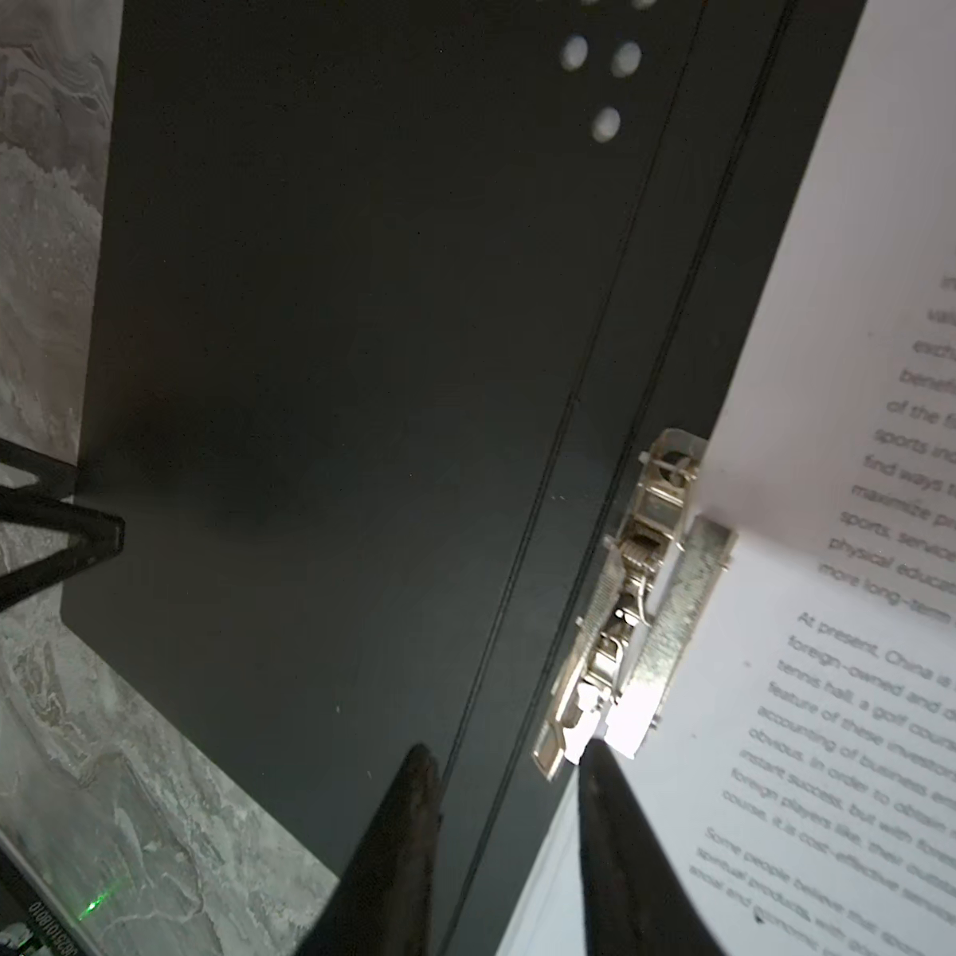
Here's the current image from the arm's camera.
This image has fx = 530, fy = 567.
the metal spine clip at pixel (640, 596) lateral side vs the fingertips = right
end effector approach offset of the metal spine clip at pixel (640, 596) (inches) = 2.2
